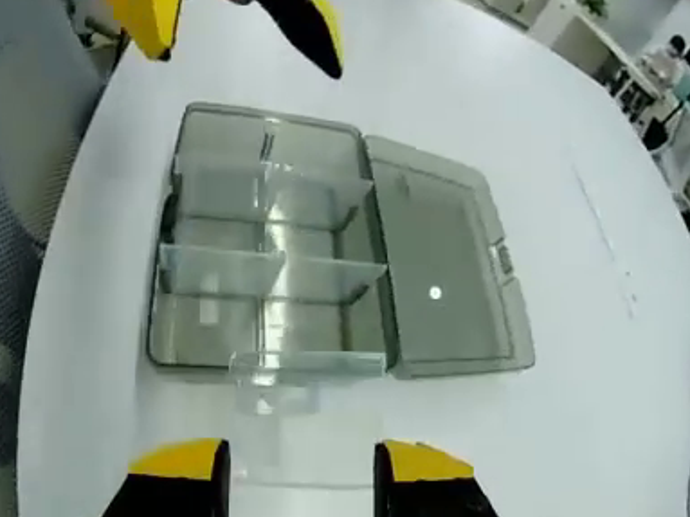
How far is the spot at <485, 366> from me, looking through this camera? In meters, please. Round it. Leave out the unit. 0.21
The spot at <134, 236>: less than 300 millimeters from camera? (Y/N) Y
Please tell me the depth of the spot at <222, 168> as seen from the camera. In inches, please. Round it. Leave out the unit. 7
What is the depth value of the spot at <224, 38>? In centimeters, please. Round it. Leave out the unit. 33
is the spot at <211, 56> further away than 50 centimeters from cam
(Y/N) N
